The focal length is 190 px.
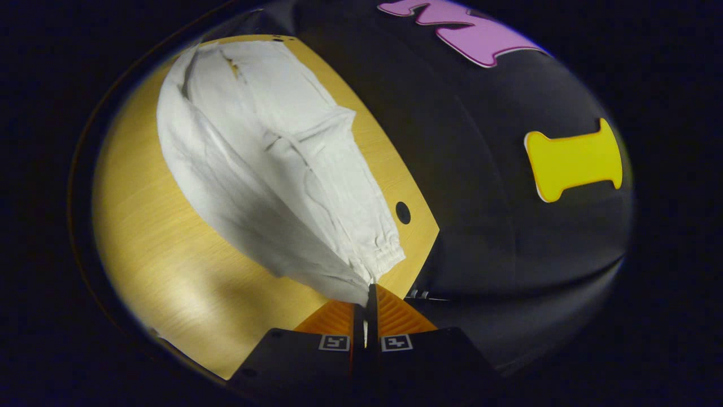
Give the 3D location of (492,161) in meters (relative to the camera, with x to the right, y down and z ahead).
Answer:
(0.281, -0.114, 0.304)

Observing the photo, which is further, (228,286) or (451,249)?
(451,249)

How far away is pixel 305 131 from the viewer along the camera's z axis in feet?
0.833

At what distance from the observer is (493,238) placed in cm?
39.8

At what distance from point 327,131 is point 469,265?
53.9cm

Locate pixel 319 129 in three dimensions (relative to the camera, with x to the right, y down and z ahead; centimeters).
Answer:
(-7.3, -15.1, 27.3)

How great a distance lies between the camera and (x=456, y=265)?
0.474 m

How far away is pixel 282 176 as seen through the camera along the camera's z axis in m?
0.208

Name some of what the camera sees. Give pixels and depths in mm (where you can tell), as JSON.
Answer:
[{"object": "trousers", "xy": [271, 164], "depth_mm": 199}, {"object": "table", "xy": [164, 265]}]

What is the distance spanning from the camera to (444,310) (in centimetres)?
40.5

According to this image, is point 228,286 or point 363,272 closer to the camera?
point 228,286

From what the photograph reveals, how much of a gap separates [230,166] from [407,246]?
1.169 ft

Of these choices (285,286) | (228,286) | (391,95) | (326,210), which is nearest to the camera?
(228,286)

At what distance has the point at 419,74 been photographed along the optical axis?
0.920 feet

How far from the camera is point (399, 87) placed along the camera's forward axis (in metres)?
0.333

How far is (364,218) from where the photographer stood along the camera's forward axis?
295mm

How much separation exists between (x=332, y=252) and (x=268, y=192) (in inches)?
4.64

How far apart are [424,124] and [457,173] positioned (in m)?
0.154
